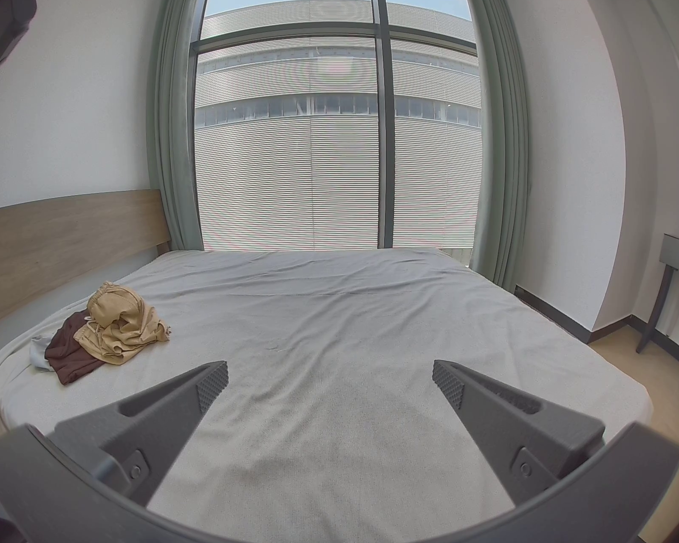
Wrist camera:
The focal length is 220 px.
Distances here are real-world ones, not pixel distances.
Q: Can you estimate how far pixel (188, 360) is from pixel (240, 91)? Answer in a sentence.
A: The segment joining pixel (240, 91) and pixel (188, 360) has a length of 67.8 inches.
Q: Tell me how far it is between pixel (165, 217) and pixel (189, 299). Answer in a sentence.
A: Taking depth into account, pixel (165, 217) and pixel (189, 299) are 40.3 inches apart.
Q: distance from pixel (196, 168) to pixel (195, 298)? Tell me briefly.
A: From pixel (196, 168) to pixel (195, 298) it is 45.8 inches.
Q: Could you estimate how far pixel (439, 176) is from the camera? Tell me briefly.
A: The photo places pixel (439, 176) at a depth of 55.3 inches.
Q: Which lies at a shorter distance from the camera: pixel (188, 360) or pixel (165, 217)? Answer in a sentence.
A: From the camera's viewpoint, the closer of pixel (188, 360) and pixel (165, 217) is pixel (188, 360).
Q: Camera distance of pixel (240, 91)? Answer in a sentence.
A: From the viewpoint of this photo, pixel (240, 91) is 46.7 inches away.
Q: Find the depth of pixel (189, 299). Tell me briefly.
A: Pixel (189, 299) is at a depth of 29.5 inches.
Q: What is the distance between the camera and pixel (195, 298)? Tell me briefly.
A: Pixel (195, 298) has a depth from the camera of 30.2 inches.
